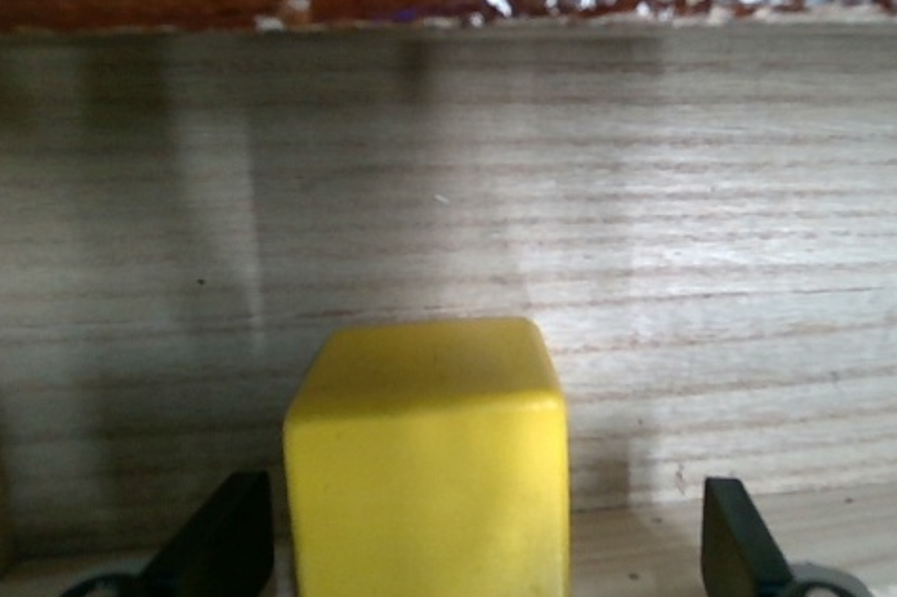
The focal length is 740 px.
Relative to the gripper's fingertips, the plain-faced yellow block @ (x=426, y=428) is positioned one centimetre to the left, three centimetres up and three centimetres back.
